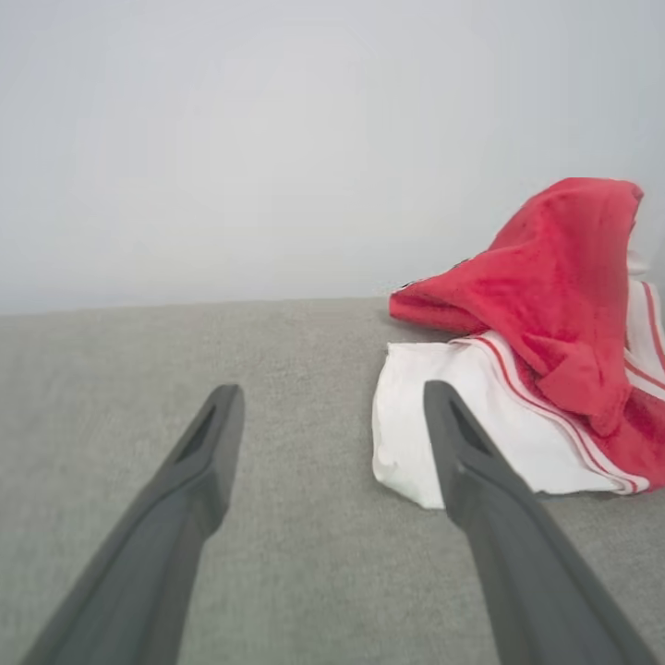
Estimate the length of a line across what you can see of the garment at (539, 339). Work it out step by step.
Physical span ≈ 16.9 cm
Endpoints: (389, 351), (661, 331)
Apparent span = √((661 − 389)² + (351 − 331)²) = 273 px
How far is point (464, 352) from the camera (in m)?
0.278
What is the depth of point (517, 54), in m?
0.472
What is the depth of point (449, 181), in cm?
53.2
